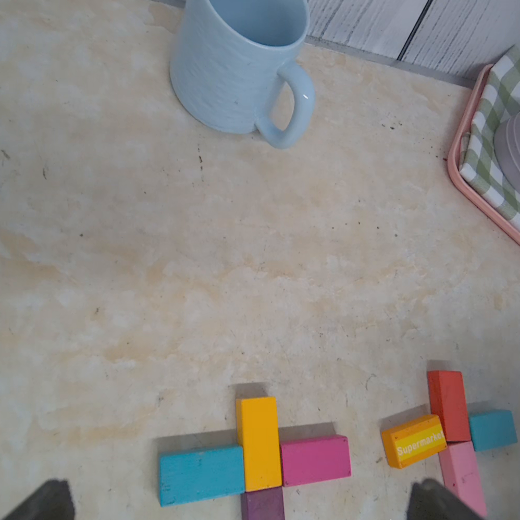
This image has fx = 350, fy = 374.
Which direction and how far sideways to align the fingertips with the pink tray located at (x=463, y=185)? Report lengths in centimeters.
Probably 27.3 centimeters right.

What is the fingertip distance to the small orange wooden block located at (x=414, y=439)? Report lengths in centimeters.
27.1 centimeters from the fingertips.

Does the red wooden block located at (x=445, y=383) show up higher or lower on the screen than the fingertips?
In the photo, the red wooden block located at (x=445, y=383) appears higher than the fingertips.

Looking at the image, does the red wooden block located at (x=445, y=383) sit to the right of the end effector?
yes

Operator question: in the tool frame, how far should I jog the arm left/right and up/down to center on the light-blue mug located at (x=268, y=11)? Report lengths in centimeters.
To line the gripper up with the light-blue mug located at (x=268, y=11) in its own frame, it should move 3.4 centimeters right and 15.0 centimeters up.

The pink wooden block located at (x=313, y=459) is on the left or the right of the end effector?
I'm going with right.

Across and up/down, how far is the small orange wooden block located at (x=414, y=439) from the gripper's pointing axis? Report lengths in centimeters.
The gripper should go 16.0 centimeters right and 15.7 centimeters down.

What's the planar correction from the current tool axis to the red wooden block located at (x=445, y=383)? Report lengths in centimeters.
The sideways and vertical offset from the gripper's axis to the red wooden block located at (x=445, y=383) is 20.3 centimeters right and 13.3 centimeters down.

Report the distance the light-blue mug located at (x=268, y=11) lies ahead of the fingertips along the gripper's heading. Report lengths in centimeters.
Around 30.1 centimeters to go.

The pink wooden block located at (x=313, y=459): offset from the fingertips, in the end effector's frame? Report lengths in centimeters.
Using the gripper's own axes, the move from the fingertips to the pink wooden block located at (x=313, y=459) is 6.6 centimeters right, 14.3 centimeters down and 12.2 centimeters forward.

